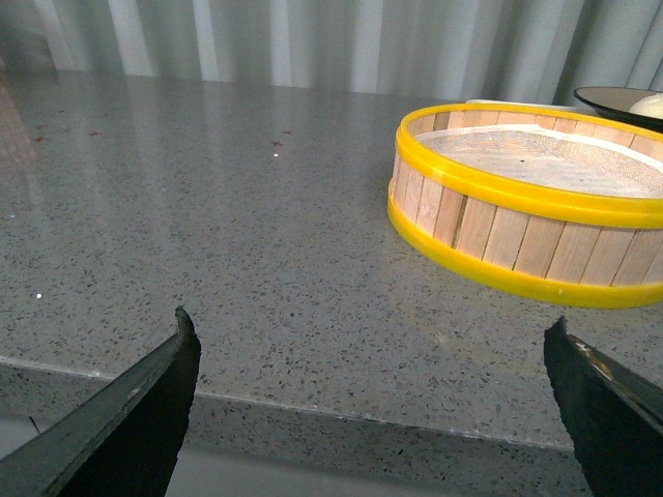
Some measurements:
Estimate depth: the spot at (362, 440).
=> About 6.9 inches
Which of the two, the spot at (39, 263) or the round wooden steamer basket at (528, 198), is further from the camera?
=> The spot at (39, 263)
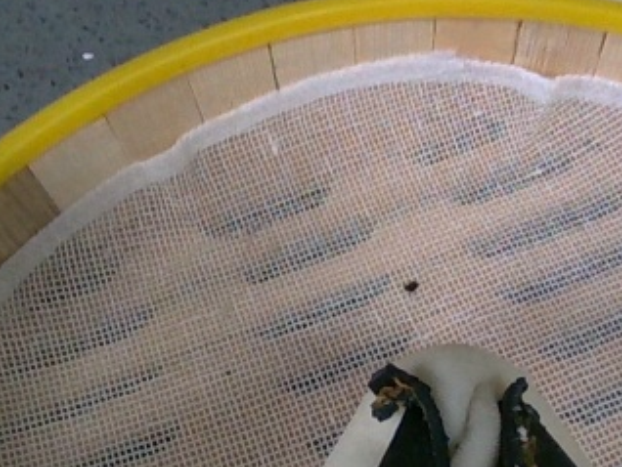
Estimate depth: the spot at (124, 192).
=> About 6.5 inches
